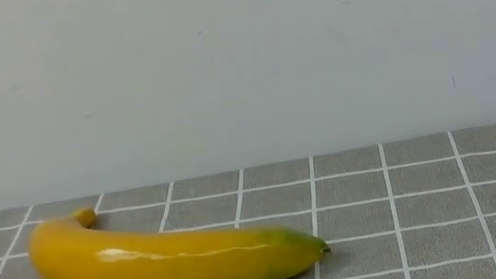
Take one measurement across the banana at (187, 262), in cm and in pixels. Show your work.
Actual span ≈ 15.5 cm
Edge pixels: (29, 246), (297, 274)
Span in pixels = √((297 − 29)² + (274 − 246)²) = 269 px
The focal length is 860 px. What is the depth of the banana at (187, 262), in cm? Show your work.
Distance = focal length × actual span ÷ span in pixels = 860 × 15.5 ÷ 269 = 49.6 cm
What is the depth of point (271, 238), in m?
0.459
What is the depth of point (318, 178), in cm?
56.0
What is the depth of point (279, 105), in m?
0.571
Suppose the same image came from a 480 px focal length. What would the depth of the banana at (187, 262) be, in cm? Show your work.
Distance = focal length × actual span ÷ span in pixels = 480 × 15.5 ÷ 269 = 27.7 cm
